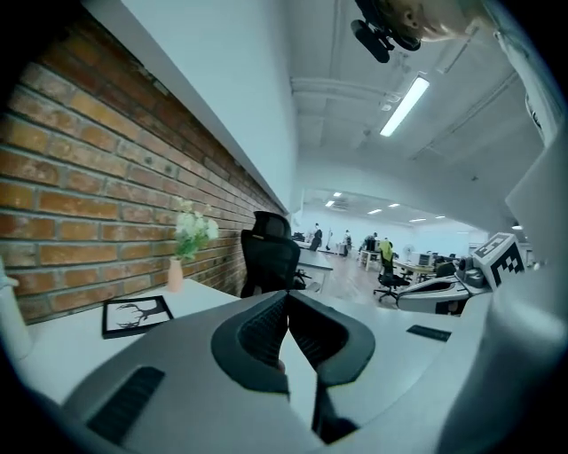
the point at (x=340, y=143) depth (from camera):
8.5 ft
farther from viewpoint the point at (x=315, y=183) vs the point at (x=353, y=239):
the point at (x=353, y=239)
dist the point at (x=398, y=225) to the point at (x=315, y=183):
11.3 ft
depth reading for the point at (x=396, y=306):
5.8 ft
